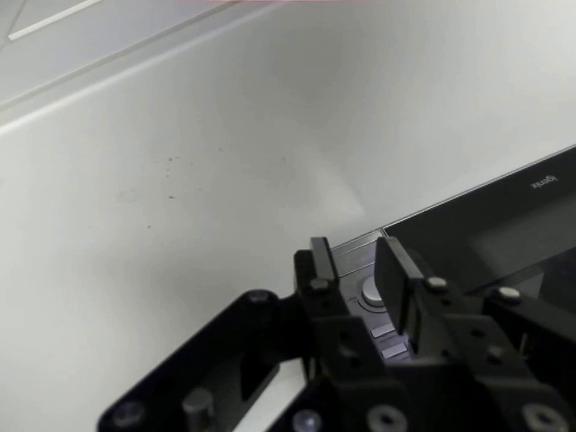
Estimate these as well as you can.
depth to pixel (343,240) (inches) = 19.0
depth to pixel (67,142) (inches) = 12.2
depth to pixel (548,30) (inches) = 14.7
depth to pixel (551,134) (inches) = 18.3
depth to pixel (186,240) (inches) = 16.2
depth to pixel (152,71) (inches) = 11.6
